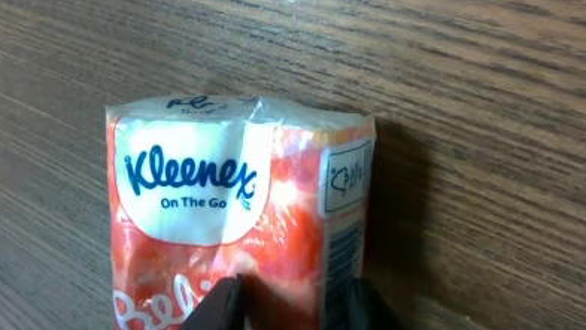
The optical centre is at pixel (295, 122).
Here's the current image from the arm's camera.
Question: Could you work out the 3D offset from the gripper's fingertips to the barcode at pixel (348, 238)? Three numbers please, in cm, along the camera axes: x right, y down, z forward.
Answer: (1.0, -1.4, -0.7)

